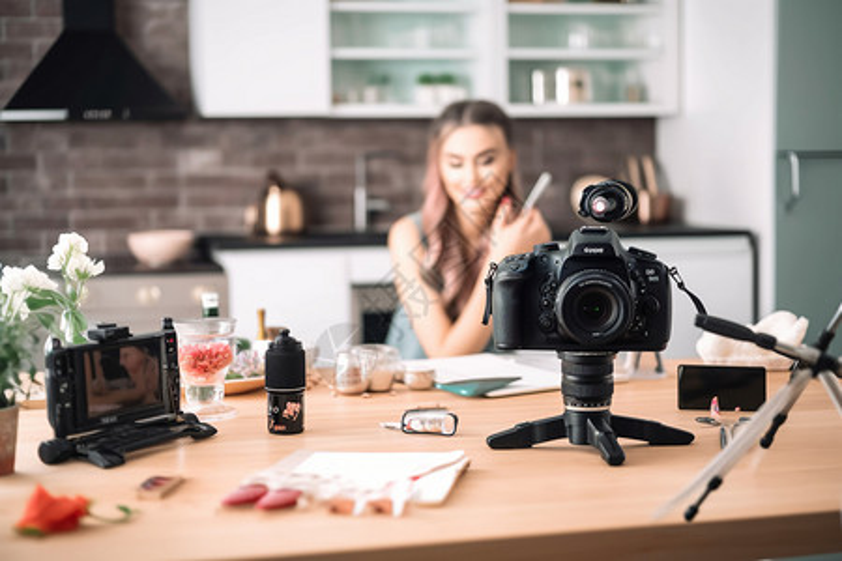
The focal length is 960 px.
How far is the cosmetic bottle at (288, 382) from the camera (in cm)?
152.1
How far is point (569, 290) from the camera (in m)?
1.37
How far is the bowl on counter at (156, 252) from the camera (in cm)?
398.0
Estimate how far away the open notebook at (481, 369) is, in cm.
200.8
